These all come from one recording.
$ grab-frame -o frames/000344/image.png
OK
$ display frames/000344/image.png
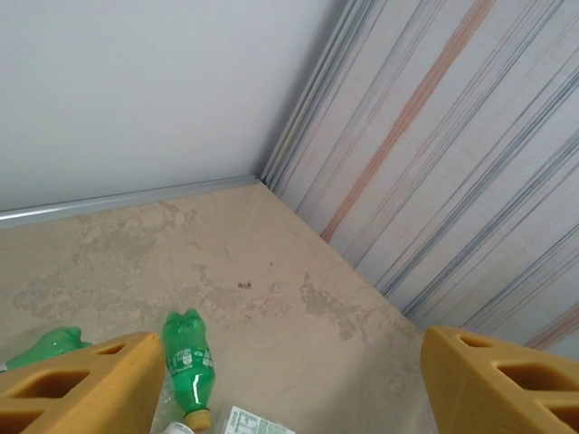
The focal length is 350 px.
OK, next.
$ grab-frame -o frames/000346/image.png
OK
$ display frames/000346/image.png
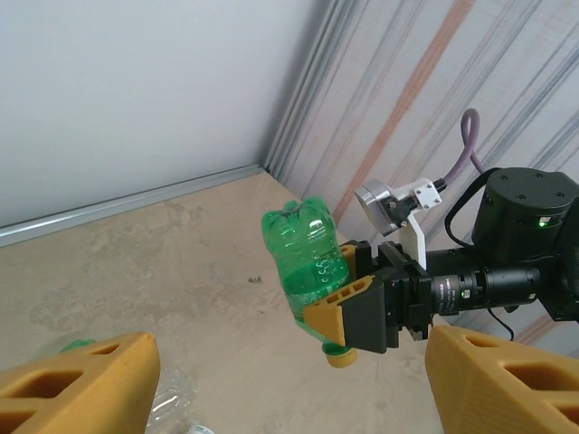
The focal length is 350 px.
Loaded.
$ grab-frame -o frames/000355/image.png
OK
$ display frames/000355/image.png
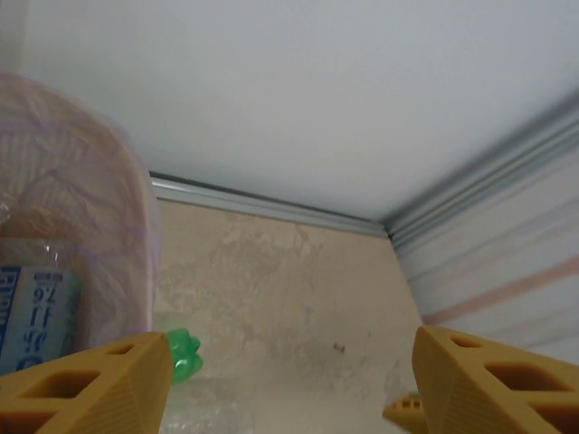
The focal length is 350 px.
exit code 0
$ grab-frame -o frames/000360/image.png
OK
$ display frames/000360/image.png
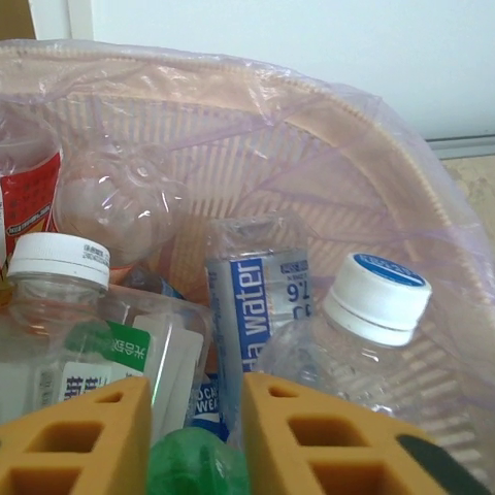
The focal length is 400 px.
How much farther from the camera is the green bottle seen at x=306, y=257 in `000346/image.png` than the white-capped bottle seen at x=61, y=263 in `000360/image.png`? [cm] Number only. 13.9
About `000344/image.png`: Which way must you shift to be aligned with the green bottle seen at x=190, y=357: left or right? left
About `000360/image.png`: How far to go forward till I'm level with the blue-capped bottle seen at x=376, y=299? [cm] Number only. 4.2
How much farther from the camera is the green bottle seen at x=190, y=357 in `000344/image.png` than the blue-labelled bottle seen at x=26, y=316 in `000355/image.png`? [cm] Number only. 23.9
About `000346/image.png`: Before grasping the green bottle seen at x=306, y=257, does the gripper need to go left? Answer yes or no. no
